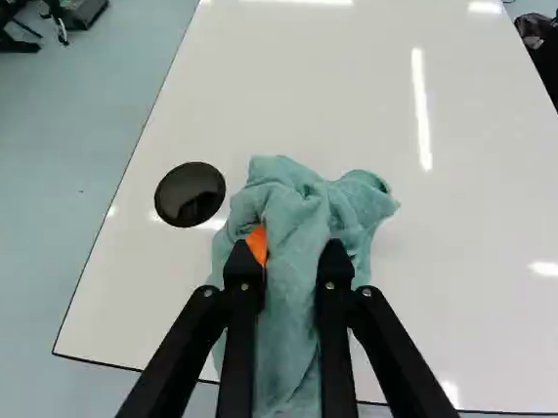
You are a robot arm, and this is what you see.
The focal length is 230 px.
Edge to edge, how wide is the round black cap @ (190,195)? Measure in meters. It measures about 0.090 m.
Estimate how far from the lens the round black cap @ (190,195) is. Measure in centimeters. Somewhere near 28.9 cm.
